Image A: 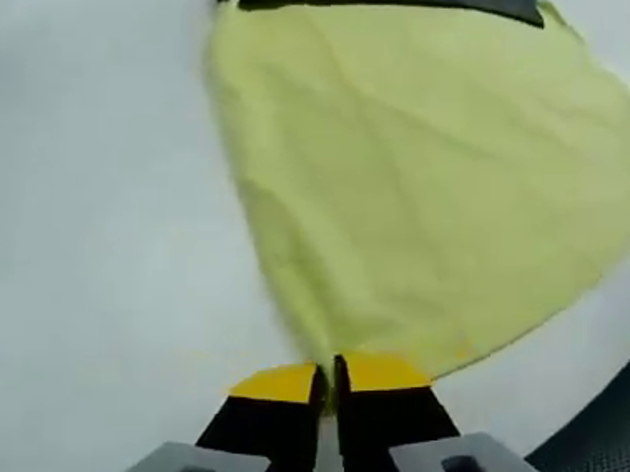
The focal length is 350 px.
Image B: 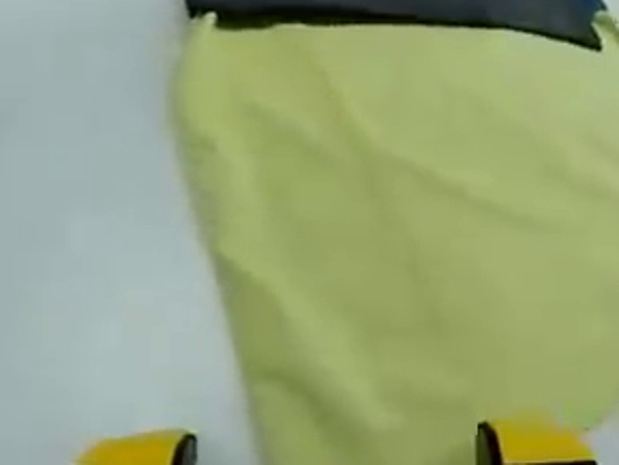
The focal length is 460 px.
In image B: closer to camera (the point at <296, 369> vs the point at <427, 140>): The point at <296, 369>
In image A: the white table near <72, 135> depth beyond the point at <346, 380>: 5.7 cm
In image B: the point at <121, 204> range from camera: 16.6 cm
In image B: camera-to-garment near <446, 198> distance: 18.1 cm
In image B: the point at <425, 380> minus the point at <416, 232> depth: -2.7 cm
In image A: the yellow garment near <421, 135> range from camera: 16.8 cm
